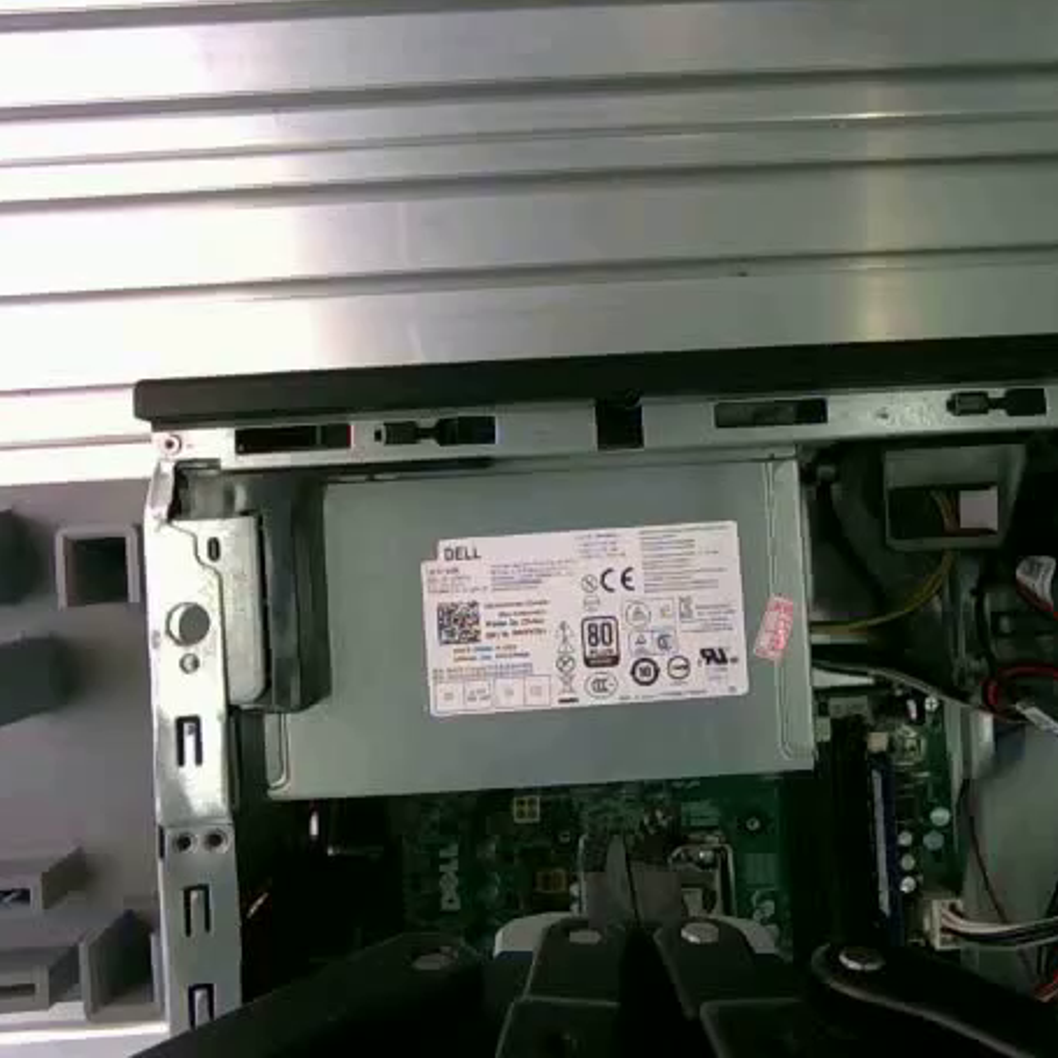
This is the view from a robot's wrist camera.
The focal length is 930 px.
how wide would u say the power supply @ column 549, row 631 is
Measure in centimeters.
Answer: The power supply @ column 549, row 631 has a width of 7.6 centimeters.
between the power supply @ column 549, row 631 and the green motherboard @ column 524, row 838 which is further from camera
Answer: As for the power supply @ column 549, row 631 and the green motherboard @ column 524, row 838, the farther away is the green motherboard.
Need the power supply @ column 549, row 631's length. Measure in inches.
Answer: End to end, the power supply @ column 549, row 631 spans about 4.4 inches.
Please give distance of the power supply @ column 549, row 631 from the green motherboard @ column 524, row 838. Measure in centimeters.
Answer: The distance separating the power supply @ column 549, row 631 and the green motherboard @ column 524, row 838 is roughly 16.8 centimeters.
